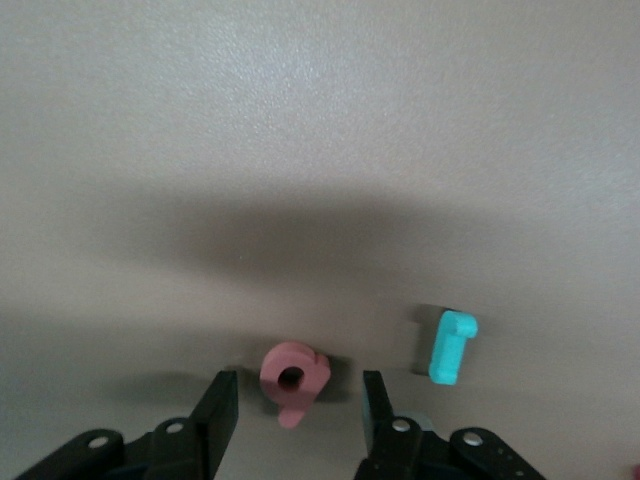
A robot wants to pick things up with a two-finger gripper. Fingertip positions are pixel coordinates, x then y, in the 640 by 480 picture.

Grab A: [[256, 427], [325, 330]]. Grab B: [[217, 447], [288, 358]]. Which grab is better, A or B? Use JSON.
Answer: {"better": "A", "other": "finger_hits_object"}

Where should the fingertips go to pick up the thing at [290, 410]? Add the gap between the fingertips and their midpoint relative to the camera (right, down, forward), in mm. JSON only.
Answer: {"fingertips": [[235, 351], [336, 405]], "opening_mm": 48, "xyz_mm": [-15, 55, 158]}

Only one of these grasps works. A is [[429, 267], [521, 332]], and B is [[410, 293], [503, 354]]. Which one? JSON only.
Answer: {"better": "B", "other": "slips"}

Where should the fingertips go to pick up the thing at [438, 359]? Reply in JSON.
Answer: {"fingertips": [[410, 337], [484, 353]]}

